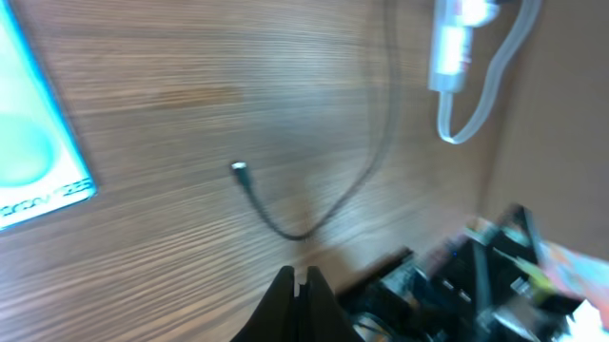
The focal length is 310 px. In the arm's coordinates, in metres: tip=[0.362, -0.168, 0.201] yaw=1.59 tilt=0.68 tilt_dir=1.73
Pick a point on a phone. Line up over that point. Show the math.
Phone: pixel (48, 181)
Where the gripper would land: (138, 137)
Offset right in the picture ≈ -0.065 m
Offset up in the picture ≈ -0.023 m
Picture right, in the arm's axes = (cos(yaw), sin(yaw)) = (cos(1.59), sin(1.59)) = (-0.019, 1.000)
Picture up, in the arm's axes = (-sin(yaw), cos(yaw)) = (-1.000, -0.019)
Move = offset right × picture right + offset up × picture up = -0.065 × (-0.019, 1.000) + (-0.023) × (-1.000, -0.019) = (0.024, -0.065) m
New position = tip + move = (0.362, -0.168) + (0.024, -0.065) = (0.386, -0.233) m
Length of the move = √(0.024² + (-0.065)²) = 0.069 m
Lined up to begin with (within 0.02 m)? 0.069 ≥ 0.02, so no
